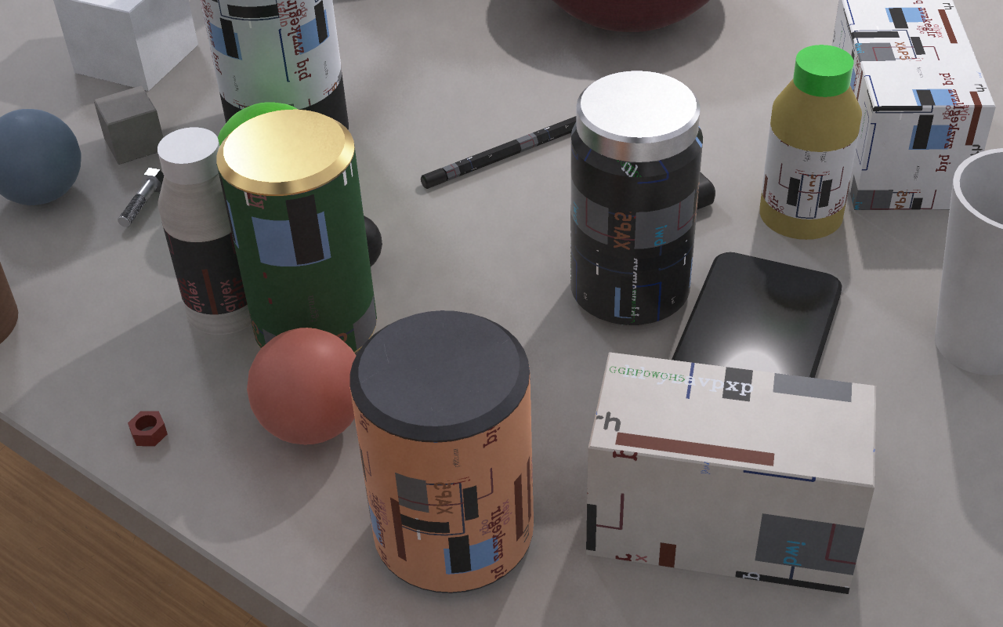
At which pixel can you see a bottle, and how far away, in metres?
(811,146), 0.731 metres

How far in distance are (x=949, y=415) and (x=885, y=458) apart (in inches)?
1.79

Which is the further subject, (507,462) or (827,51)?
(827,51)

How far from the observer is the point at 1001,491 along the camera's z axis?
63.9cm

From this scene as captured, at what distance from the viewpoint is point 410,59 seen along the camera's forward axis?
0.922m

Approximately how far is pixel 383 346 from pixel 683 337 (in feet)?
0.666

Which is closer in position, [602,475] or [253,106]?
[602,475]

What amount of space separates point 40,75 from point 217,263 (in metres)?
0.309

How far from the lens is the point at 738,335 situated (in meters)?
0.708

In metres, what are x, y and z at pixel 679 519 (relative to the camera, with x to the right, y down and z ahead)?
(0.077, 0.089, 0.589)

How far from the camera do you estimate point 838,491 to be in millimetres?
555

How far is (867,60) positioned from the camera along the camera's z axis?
77.4 centimetres

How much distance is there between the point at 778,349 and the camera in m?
0.701

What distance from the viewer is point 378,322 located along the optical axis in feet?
2.416

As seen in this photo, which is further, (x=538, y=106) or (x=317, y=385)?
(x=538, y=106)

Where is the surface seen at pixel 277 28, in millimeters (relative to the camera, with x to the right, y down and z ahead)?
(-127, -162, 774)

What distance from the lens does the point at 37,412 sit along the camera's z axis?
2.283 ft

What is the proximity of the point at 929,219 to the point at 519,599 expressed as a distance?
0.350 meters
